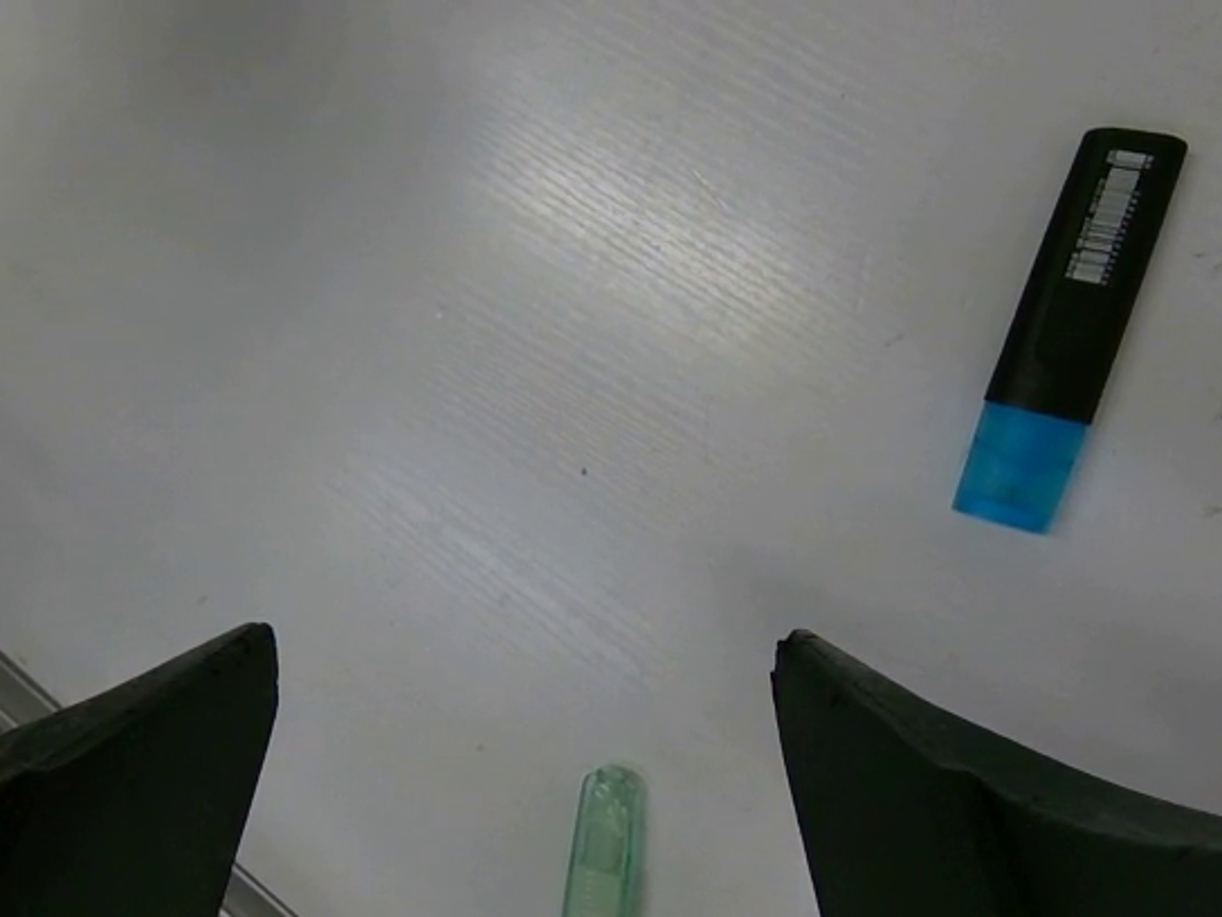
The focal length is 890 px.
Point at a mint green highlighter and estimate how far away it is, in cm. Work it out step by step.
Pixel: (605, 875)
Opposite edges: (568, 870), (640, 877)
Span in pixels = sqrt((640 - 568)^2 + (877 - 870)^2) = 72 px
Real span ≈ 2.6 cm
Distance = focal length * real span / span in pixels = 890 * 2.6 / 72 = 32.1 cm
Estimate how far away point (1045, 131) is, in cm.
23.5
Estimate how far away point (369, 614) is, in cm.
35.5
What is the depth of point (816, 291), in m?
0.266
